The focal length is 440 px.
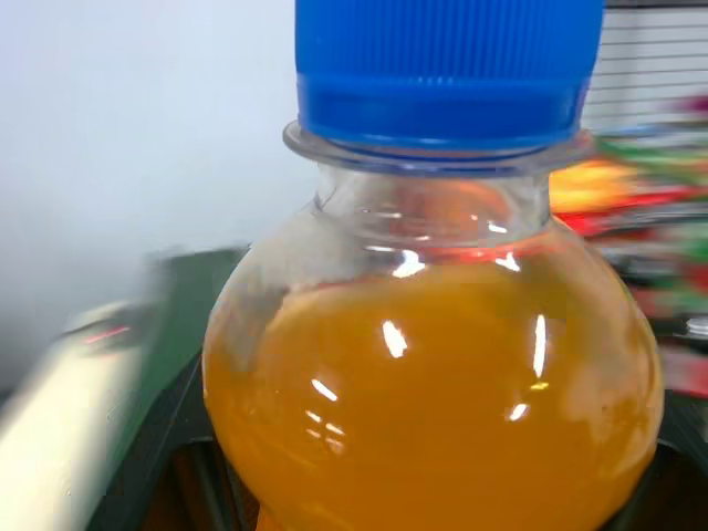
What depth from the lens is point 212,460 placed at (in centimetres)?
6.2

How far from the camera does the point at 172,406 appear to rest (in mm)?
65

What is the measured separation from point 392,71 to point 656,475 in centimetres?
6.5

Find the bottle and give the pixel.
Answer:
[437, 364]

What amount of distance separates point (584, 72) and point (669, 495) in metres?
0.06

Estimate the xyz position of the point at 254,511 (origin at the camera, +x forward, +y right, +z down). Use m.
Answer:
(0.064, -0.015, 0.036)

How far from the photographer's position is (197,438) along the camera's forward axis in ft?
0.20

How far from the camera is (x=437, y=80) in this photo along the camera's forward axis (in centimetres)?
4.7

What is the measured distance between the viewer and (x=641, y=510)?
67mm

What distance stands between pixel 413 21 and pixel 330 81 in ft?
0.04

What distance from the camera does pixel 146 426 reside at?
76 millimetres

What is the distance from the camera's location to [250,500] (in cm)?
6.3

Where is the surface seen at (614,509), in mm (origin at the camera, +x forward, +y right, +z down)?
(61, 37, 34)

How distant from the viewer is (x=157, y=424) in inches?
2.60
